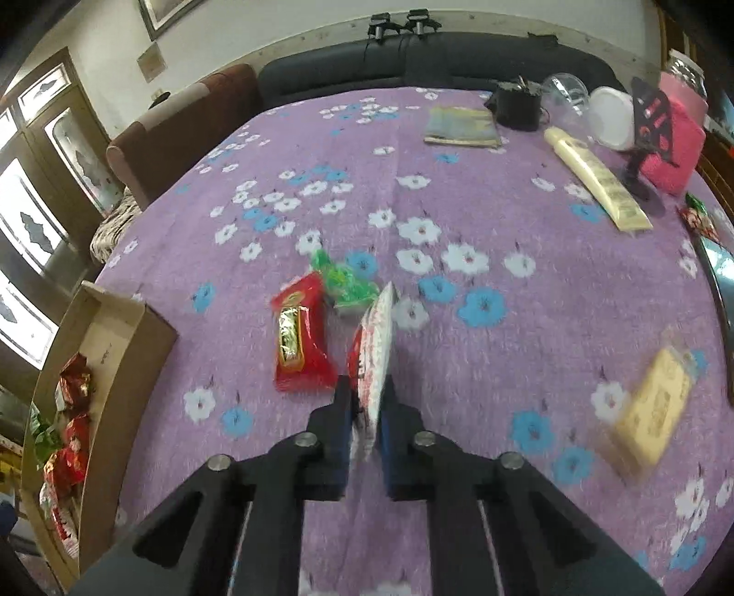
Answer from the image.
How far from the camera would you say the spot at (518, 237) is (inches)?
Approximately 6in
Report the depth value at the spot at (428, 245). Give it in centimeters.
Approximately 17cm
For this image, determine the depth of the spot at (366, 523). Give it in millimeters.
Approximately 95mm
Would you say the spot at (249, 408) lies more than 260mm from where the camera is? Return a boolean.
False
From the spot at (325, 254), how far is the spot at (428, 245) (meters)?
Approximately 0.06m
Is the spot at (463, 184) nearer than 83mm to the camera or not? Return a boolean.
False
